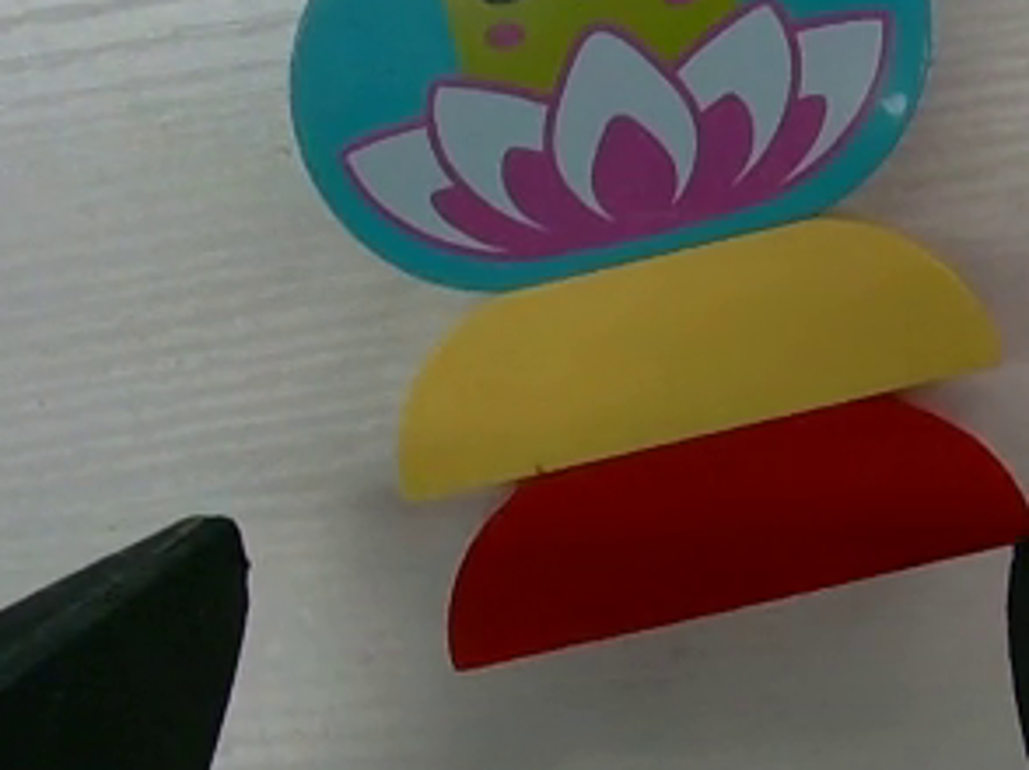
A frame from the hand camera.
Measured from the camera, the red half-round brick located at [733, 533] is 5.5 inches away.
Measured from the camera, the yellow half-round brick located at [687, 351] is 5.4 inches away.
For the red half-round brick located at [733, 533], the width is 0.7 inches.
